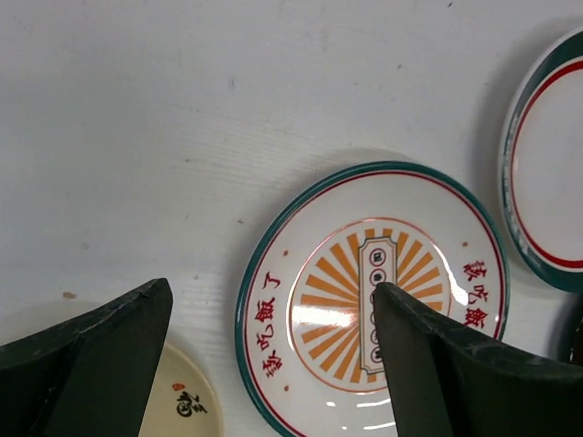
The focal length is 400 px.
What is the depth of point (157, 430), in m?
0.24
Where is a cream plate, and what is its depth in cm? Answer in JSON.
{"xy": [387, 221], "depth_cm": 26.4}
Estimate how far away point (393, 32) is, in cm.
25.2
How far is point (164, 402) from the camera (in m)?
0.24
